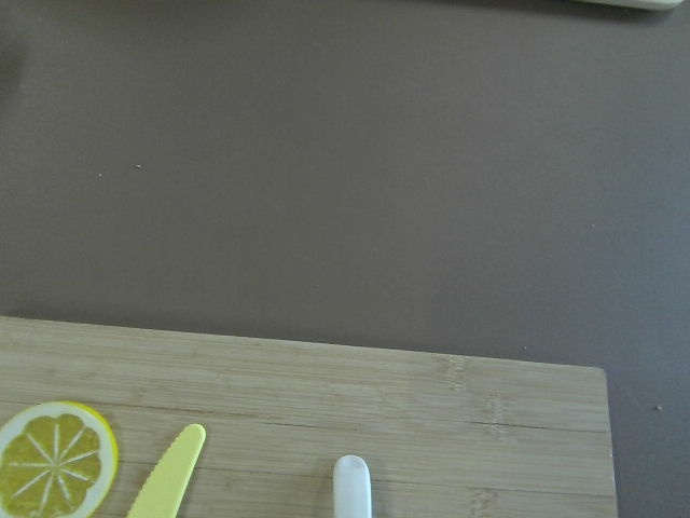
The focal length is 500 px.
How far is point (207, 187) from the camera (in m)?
0.299
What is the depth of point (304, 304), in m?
0.282
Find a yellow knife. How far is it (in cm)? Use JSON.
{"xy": [159, 499], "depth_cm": 22.8}
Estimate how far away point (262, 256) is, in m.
0.289
